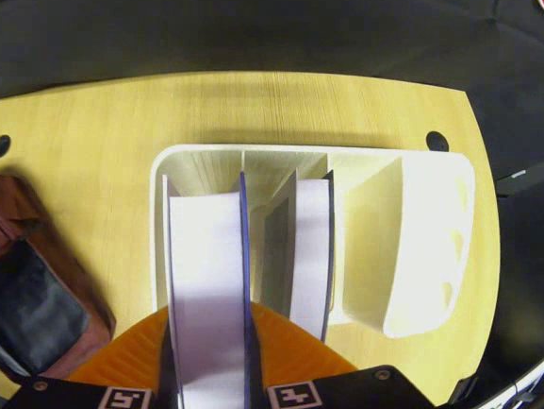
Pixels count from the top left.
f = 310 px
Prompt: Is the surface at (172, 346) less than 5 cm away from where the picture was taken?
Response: No

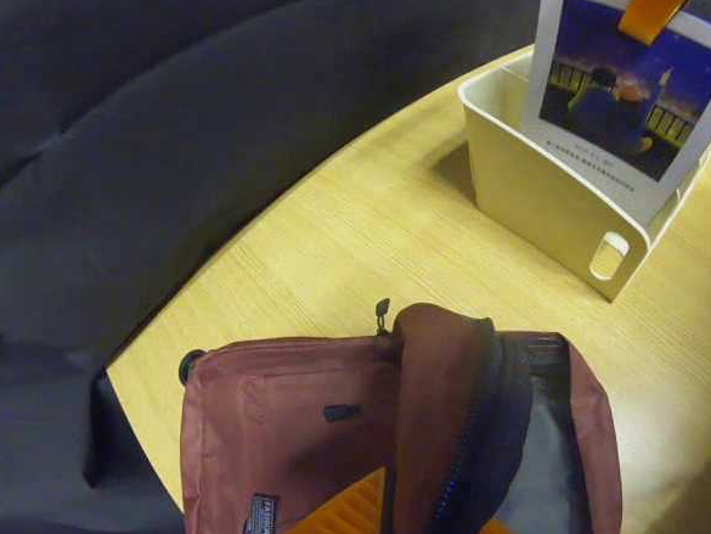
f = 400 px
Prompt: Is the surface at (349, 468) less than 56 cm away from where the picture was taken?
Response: Yes

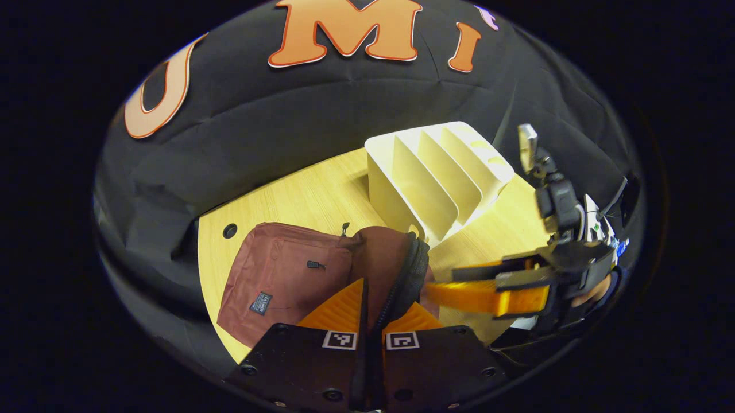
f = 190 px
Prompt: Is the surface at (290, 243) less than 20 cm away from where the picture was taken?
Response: No

